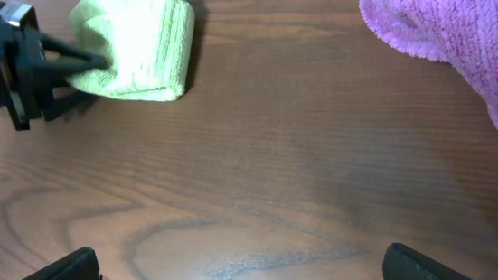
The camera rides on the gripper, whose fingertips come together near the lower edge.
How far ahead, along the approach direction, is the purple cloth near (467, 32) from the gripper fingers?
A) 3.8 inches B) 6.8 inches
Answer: A)
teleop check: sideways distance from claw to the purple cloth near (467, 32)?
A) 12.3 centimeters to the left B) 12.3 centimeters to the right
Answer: B)
